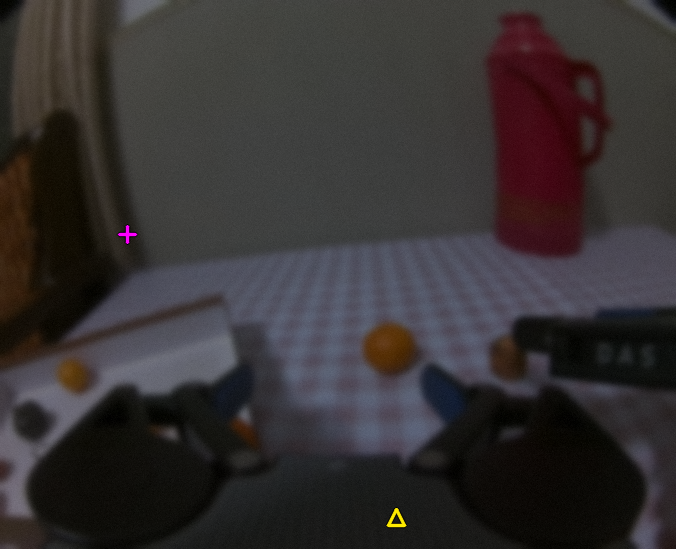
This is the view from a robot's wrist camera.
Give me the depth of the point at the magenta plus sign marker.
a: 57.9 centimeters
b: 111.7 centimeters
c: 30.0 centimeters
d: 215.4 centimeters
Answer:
a
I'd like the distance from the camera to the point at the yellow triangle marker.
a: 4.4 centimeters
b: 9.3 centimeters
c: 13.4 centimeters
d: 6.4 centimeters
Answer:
a
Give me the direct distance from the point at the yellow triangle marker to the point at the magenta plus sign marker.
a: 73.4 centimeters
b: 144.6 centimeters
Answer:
a
